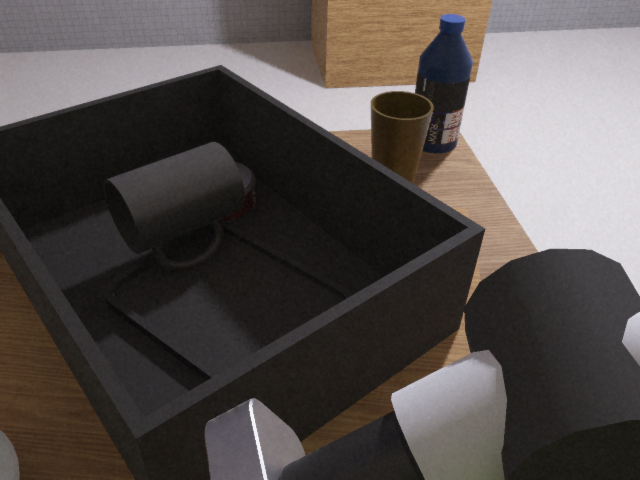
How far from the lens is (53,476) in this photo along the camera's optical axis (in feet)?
1.38

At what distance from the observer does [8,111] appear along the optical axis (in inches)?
92.41

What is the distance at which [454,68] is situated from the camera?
706 millimetres

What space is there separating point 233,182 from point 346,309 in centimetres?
22.4

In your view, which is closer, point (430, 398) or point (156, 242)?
point (430, 398)

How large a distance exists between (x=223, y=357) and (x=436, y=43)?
46.2cm

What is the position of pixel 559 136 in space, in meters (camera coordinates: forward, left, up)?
(2.284, -0.947, 0.409)

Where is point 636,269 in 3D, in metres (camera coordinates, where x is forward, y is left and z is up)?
(1.689, -0.925, -0.086)

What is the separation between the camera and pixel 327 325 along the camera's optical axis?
382 millimetres

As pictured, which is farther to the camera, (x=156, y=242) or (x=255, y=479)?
(x=156, y=242)

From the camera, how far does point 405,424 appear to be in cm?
22.7

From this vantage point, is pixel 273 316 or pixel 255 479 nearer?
pixel 255 479

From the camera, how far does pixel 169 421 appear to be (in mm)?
326

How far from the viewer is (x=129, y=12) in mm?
2775

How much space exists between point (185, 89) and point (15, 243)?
30.5 cm

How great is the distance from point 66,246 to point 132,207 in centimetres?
15.0

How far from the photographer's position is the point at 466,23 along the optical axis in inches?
97.13

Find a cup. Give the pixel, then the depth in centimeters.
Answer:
(399, 134), 63.6 centimeters
